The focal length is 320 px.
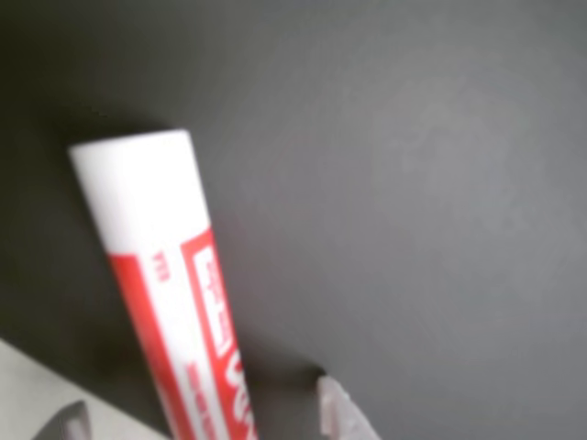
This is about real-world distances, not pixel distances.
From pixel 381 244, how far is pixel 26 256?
7.4 centimetres

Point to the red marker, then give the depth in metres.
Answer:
(174, 293), 0.054 metres

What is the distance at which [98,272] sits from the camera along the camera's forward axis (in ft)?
0.22

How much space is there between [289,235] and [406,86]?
3.5cm

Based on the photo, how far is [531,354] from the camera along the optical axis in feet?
0.25

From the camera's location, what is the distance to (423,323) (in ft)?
0.24

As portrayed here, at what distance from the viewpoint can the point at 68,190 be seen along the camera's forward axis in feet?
0.20

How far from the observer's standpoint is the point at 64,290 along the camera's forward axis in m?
0.07

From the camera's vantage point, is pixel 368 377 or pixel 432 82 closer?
pixel 432 82

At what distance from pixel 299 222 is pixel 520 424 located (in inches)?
3.33

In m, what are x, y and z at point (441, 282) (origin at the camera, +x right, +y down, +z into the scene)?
(0.033, 0.013, 0.070)

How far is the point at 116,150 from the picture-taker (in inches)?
1.83

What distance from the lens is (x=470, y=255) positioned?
6.8 cm

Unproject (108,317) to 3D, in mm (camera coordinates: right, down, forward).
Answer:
(-41, 21, 72)

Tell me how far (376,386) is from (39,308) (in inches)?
3.16

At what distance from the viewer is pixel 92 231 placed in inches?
2.55
